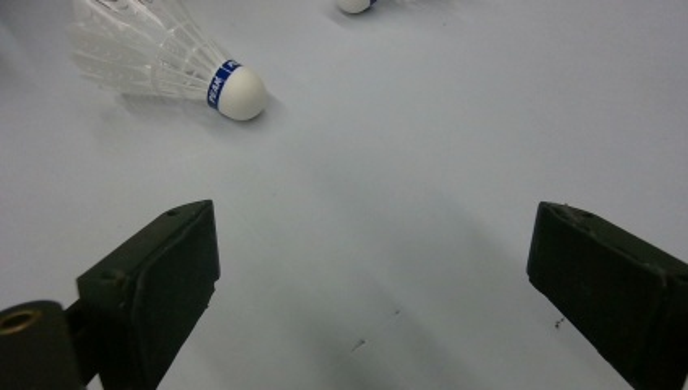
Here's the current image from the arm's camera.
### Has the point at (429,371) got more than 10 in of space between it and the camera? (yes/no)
No

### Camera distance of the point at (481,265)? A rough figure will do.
Approximately 6 in

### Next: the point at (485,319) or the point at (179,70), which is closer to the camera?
The point at (485,319)

